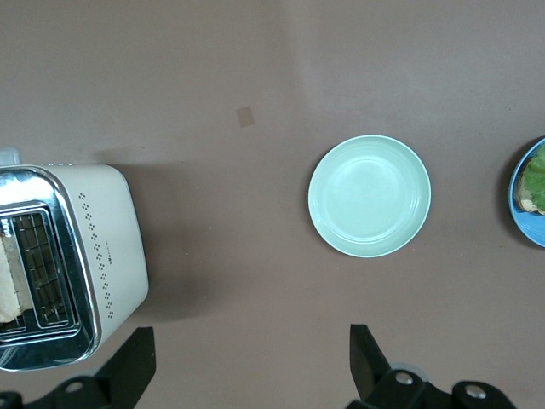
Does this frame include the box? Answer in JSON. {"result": false}
